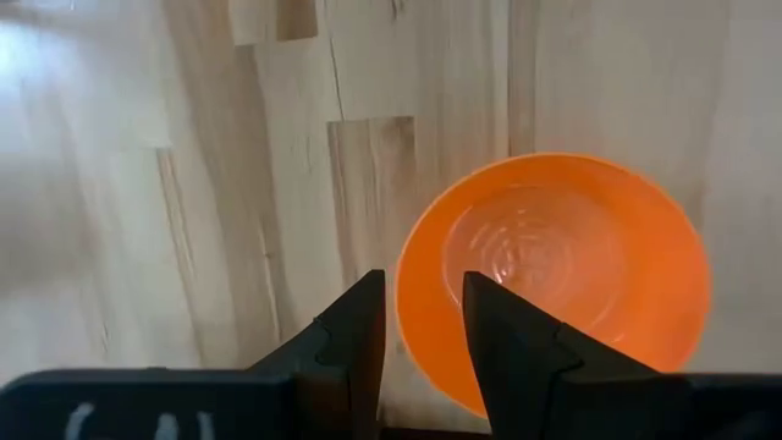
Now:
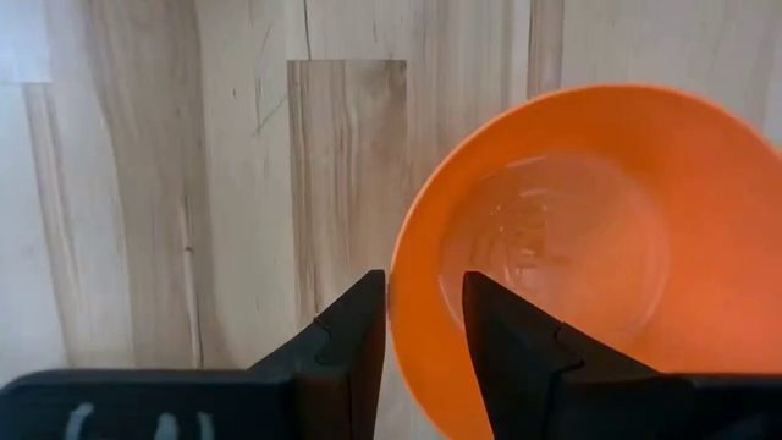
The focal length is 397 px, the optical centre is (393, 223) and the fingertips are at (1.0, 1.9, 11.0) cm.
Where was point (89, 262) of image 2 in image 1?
[203, 265]
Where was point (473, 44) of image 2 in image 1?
[464, 102]
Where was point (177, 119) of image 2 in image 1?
[254, 168]
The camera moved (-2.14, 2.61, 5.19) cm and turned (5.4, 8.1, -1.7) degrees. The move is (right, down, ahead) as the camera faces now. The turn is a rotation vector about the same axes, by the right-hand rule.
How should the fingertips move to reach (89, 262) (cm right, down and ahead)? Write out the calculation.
Match in image 1: (203, 265)
Lens distortion: small
Without the rotation = (203, 265) rotated by (-5.4, -8.1, 1.7) degrees = (123, 301)
Disparity in y = 301 - 262 = 39 px
Pixels from centre = 301 - 223 = 78 px
Depth = (focal length * move down - pixels from centre * move ahead) / disparity = (397 * 2.61 - 78 * 5.19) / 39 = (1036.17 - 404.82) / 39 = 631.35 / 39 = 16.2 cm
Right of the camera ~ -12.6 cm
Down from the camera ~ 1.6 cm
From the fingertips = (right, down, depth) - fingertips = (-12.6, 1.6, 16.2) - (1.0, 1.9, 11.0) = (-13.6, -0.3, 5.2) cm
Between the fingers? no
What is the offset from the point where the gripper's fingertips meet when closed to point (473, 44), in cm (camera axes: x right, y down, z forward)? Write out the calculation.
Match in image 1: (464, 102)
Lens distortion: small
Without the rotation = (464, 102) rotated by (-5.4, -8.1, 1.7) degrees = (409, 145)
Disparity in y = 145 - 44 = 101 px
Pixels from centre = 145 - 223 = -78 px
Depth = (focal length * move down - pixels from centre * move ahead) / disparity = (397 * 2.61 - (-78) * 5.19) / 101 = (1036.17 - (-404.82)) / 101 = 1440.99 / 101 = 14.3 cm
Right of the camera = (x - centre x) * depth / focal length = (473 - 393) * 14.3 / 397 = 2.9 cm
Down from the camera = (y - centre y) * depth / focal length = (44 - 223) * 14.3 / 397 = -6.4 cm
From the fingertips = (right, down, depth) - fingertips = (2.9, -6.4, 14.3) - (1.0, 1.9, 11.0) = (1.9, -8.3, 3.3) cm
Between the fingers? no
